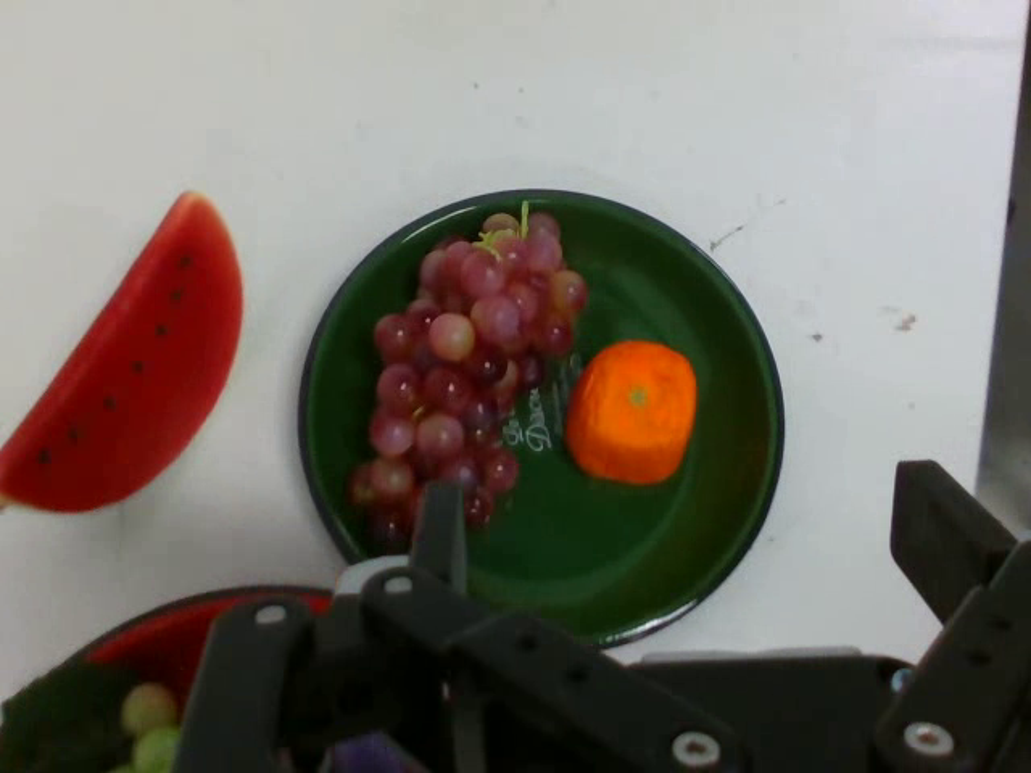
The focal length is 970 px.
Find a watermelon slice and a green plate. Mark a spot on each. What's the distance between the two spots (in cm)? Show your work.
Watermelon slice: pixel (121, 364), depth ≈ 41.0 cm
Green plate: pixel (709, 546), depth ≈ 44.0 cm
Offset in the image plane ≈ 26.5 cm
Depth offset = 44.0 - 41.0 = 3.0 cm
Total distance = sqrt(offset in the image plane^2 + depth offset^2) = sqrt(26.5^2 + 3.0^2) = 26.7 cm
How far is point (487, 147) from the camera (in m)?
0.534
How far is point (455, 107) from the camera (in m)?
0.542
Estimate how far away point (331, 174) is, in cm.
52.4
